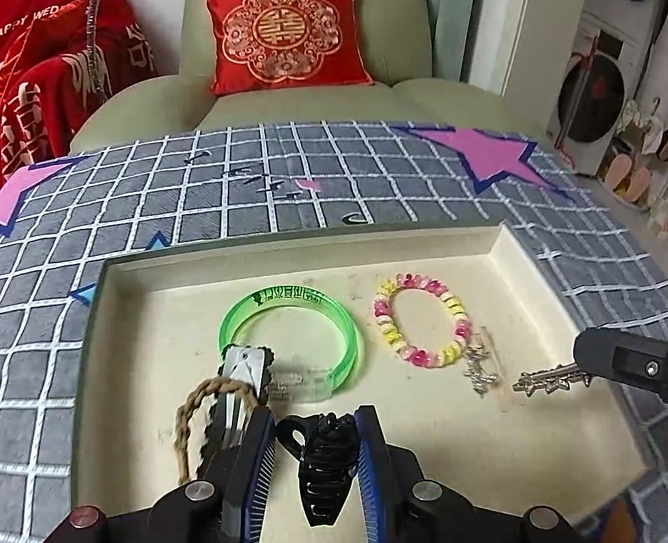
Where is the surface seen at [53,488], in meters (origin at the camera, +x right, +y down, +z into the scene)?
(-0.148, 0.109, 0.139)

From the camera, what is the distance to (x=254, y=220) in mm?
307

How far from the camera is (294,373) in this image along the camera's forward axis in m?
0.202

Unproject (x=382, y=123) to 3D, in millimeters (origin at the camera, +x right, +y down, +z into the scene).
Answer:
(64, -196, 482)

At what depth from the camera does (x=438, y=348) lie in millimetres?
226

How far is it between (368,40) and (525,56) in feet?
1.656

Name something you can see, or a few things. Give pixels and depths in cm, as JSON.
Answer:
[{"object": "metal clip", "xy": [242, 371], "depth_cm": 17.8}, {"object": "red cushion", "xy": [286, 34], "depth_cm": 85.6}]

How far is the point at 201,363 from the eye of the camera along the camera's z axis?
0.670ft

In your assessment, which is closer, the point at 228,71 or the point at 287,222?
the point at 287,222

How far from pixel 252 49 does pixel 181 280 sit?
846mm

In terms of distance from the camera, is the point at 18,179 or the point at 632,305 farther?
the point at 18,179

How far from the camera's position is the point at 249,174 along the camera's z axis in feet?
1.167

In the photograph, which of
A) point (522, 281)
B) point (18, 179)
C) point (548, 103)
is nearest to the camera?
point (522, 281)

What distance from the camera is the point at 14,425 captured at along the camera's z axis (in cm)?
15.8

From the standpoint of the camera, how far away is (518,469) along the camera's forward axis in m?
0.172

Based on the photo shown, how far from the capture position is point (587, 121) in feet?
4.902

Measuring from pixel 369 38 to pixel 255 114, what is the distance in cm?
48.5

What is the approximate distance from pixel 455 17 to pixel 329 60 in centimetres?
55.0
